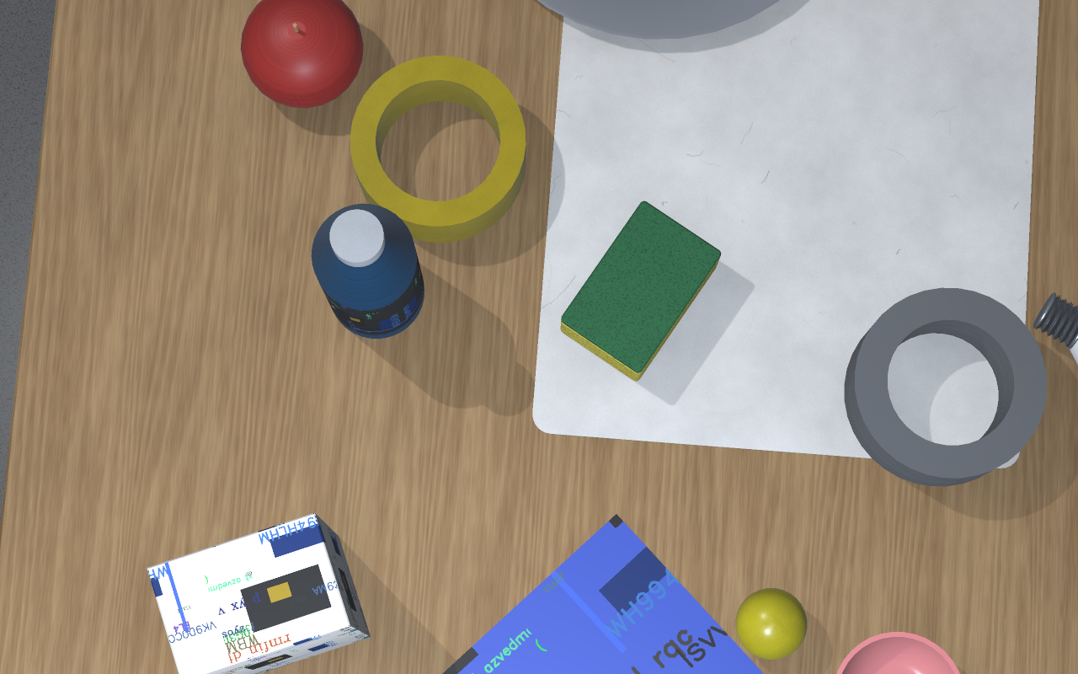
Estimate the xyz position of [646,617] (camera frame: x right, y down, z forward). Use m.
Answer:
(0.065, 0.169, 1.398)

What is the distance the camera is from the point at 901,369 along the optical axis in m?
1.433

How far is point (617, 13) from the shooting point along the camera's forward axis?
1455mm

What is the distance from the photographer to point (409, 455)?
1.424 m

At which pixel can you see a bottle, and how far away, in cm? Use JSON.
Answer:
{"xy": [369, 270], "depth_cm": 129.8}

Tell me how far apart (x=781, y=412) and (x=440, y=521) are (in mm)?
221

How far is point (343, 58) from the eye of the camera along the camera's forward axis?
1.407 m

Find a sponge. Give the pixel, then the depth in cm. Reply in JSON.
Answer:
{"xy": [639, 291], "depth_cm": 139.9}

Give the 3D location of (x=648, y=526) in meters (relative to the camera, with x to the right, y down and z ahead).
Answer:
(0.067, 0.116, 1.417)

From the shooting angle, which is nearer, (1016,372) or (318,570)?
(318,570)

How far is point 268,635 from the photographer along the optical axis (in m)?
1.248

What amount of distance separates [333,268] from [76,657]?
0.989 feet

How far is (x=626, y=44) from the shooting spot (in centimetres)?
146.7

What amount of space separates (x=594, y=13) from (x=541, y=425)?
261 mm

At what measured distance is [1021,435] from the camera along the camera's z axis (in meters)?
1.377

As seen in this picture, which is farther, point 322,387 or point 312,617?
point 322,387

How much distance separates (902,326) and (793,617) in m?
0.186

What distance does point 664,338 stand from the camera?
4.602 ft
